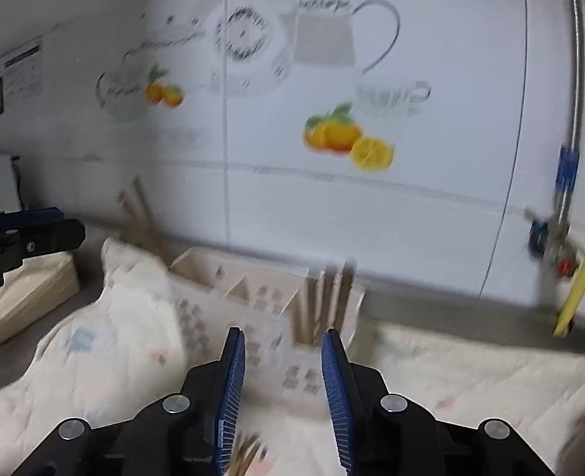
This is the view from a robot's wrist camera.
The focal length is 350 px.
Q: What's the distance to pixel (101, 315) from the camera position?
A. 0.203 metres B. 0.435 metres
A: B
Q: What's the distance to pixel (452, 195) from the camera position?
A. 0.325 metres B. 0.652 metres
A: A
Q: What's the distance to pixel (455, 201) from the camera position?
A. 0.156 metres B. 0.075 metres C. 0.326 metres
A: C
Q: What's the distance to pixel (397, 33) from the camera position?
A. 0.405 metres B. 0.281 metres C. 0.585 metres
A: B
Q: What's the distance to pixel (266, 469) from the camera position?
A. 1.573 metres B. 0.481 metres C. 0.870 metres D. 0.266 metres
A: D
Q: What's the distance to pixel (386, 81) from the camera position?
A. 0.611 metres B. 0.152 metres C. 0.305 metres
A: C
